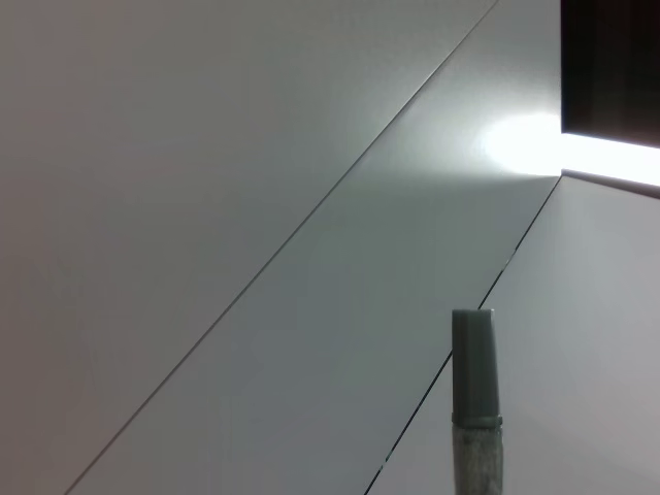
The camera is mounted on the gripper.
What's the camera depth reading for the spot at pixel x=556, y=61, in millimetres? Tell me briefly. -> The distance from the camera to the spot at pixel x=556, y=61 is 950mm.
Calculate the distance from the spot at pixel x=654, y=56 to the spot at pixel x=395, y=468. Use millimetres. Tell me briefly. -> The distance from the spot at pixel x=654, y=56 to the spot at pixel x=395, y=468 is 2830mm.
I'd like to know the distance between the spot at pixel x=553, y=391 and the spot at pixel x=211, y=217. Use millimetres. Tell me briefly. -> The distance separating the spot at pixel x=553, y=391 and the spot at pixel x=211, y=217 is roughly 590mm.
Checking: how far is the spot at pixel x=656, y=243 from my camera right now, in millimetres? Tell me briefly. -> The spot at pixel x=656, y=243 sits 979mm from the camera.
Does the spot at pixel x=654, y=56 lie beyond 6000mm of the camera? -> nope
